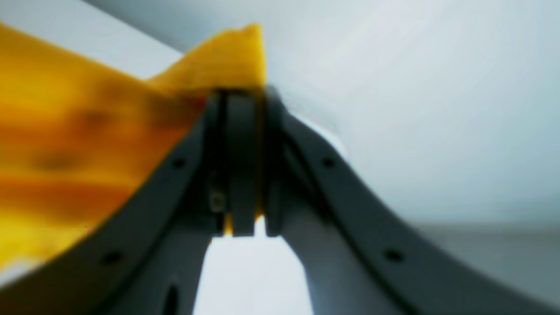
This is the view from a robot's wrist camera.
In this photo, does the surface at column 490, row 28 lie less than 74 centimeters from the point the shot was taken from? yes
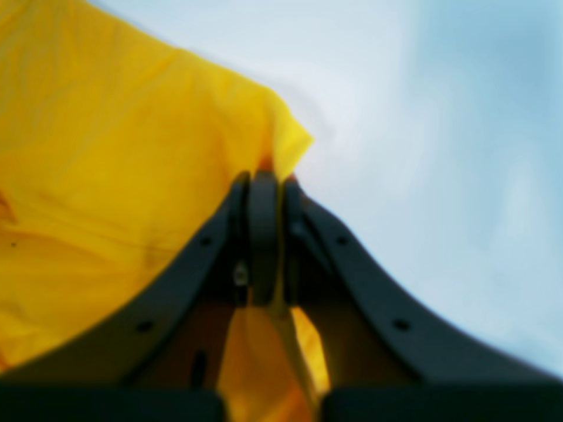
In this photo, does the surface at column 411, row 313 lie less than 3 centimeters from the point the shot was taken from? no
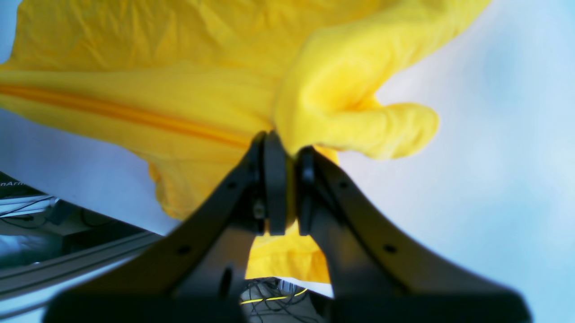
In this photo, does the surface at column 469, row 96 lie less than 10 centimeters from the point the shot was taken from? no
